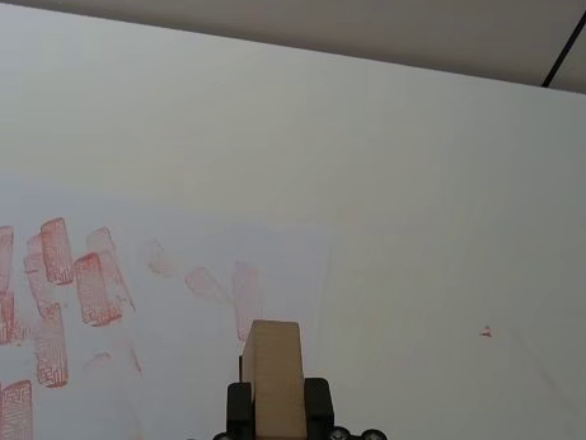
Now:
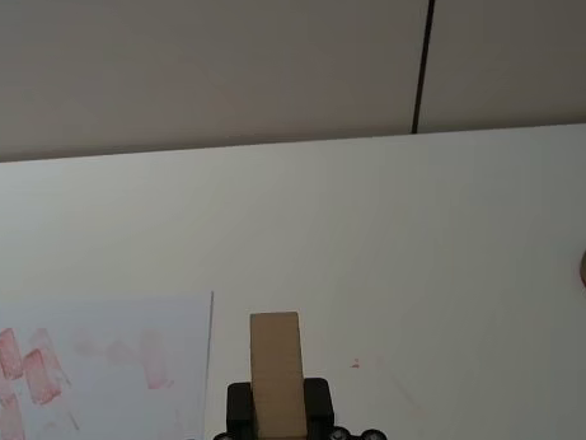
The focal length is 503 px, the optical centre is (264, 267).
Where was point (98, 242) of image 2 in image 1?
[186, 140]
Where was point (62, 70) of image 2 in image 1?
out of view
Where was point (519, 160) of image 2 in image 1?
out of view
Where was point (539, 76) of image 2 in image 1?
out of view
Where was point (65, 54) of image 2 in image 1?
out of view
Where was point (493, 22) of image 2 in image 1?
out of view
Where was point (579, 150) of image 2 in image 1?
out of view
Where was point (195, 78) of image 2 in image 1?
out of view
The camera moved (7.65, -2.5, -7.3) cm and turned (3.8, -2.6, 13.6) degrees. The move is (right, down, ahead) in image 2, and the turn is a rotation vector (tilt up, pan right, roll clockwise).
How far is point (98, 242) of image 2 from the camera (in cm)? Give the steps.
Match in image 1: (186, 140)
Lens distortion: small
Corrected for the turn = (186, 140) rotated by (-3.8, 2.6, -13.6) degrees = (187, 194)
Shift in x = 187 - 98 = 89 px
Pixels from centre = 187 - 264 = -77 px
Depth = (focal length * move right - pixels from centre * move ahead) / shift = (503 * 7.65 - (-77) * (-7.3)) / 89 = (3847.95 - 562.1) / 89 = 3285.85 / 89 = 36.9 cm
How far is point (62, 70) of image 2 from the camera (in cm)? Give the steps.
Match in image 1: out of view, so can't triangulate
Depth by eye: about 37.8 cm
